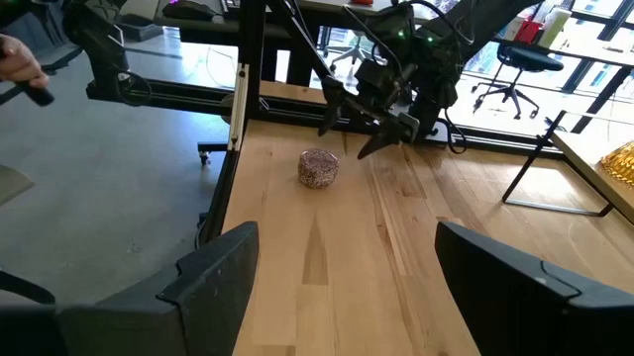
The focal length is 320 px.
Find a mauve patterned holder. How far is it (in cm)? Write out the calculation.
Position in the image: (318, 168)
Endpoints: (298, 165), (337, 172)
Apparent span = sqrt((337 - 298)**2 + (172 - 165)**2) = 40 px
Physical span ~ 6.1 cm
Depth = focal length * physical span / apparent span = 320 * 6.1 / 40 = 48.8 cm
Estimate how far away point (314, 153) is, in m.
0.508
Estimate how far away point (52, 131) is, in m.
1.737
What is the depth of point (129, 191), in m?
1.500
